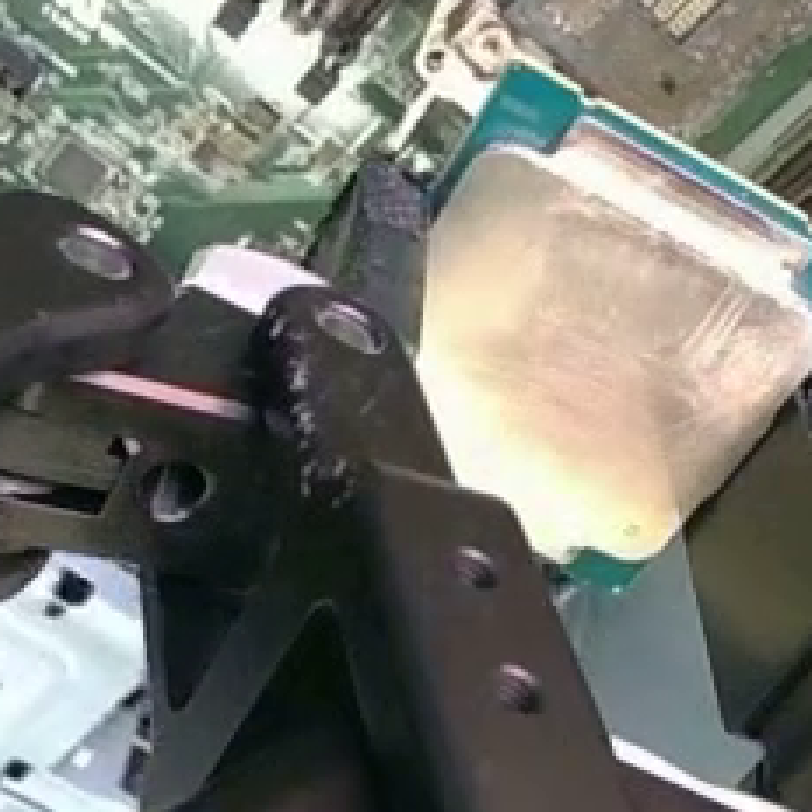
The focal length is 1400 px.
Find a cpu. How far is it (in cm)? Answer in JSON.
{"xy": [607, 348], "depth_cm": 14.3}
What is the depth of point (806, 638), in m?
0.128
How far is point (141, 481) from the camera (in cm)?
10.5
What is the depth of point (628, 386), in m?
0.145
